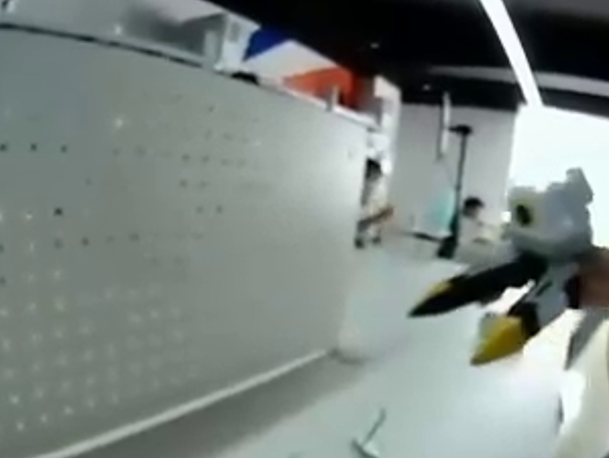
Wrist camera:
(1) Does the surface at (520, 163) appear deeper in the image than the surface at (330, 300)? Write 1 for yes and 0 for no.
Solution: 1
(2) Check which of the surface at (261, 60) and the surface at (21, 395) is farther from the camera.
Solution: The surface at (261, 60) is further.
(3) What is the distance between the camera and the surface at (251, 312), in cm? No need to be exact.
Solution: It's 52 cm away.
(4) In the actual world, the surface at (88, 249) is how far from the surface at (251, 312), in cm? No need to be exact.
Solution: Roughly 24 cm in a straight line.
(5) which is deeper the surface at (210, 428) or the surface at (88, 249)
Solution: My answer is the surface at (210, 428).
